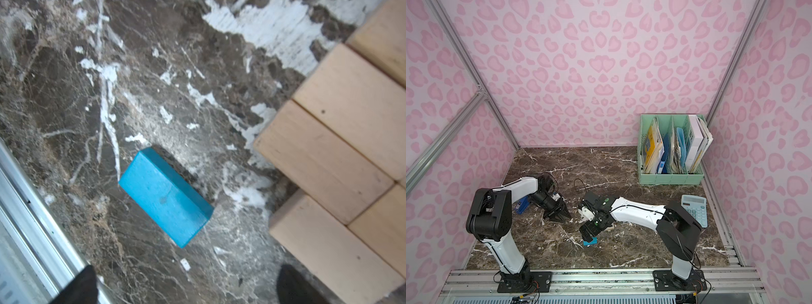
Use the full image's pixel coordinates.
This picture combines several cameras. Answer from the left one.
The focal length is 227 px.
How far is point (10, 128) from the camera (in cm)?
19.9
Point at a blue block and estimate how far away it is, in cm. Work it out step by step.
Location: (165, 197)
Edges: (131, 162), (199, 230)
Apparent size = sqrt((199 - 131)^2 + (230 - 162)^2) = 96 px
True size: about 6.0 cm
Distance = focal length * true size / apparent size = 227 * 6.0 / 96 = 14.2 cm
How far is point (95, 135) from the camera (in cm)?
17.2
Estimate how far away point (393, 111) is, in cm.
10.1
